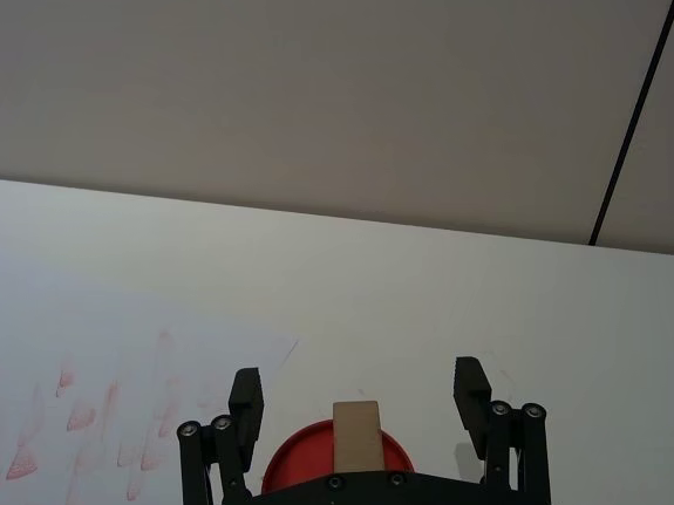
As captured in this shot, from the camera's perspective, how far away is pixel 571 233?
0.354m

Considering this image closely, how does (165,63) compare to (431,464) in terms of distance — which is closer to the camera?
(431,464)

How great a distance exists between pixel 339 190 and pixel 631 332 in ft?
0.759

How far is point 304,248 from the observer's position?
13.17 inches

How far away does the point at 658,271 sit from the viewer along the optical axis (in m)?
0.318

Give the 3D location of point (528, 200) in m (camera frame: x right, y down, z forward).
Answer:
(0.147, -0.040, 0.350)

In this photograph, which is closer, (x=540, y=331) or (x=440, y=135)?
(x=540, y=331)

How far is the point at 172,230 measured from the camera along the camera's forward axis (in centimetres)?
34.9

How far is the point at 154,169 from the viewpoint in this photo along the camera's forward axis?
41.5 centimetres

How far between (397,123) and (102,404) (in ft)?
0.871

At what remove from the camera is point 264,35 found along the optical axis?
33.7cm

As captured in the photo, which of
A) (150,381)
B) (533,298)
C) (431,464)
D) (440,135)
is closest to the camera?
(431,464)

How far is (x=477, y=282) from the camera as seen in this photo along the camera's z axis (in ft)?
1.012

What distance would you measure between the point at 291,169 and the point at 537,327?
22.4 centimetres

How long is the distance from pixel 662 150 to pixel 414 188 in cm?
17.5

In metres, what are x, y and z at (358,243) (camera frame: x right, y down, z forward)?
(0.016, -0.007, 0.340)

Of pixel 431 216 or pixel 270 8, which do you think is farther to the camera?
pixel 431 216

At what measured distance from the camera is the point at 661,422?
231 mm

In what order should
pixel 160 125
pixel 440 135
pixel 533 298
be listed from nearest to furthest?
pixel 533 298, pixel 440 135, pixel 160 125

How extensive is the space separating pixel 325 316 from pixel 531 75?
0.214 m

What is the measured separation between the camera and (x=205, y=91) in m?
0.370

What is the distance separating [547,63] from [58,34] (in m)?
0.368

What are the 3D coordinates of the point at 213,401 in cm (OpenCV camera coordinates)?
(-6.4, 7.8, 24.1)
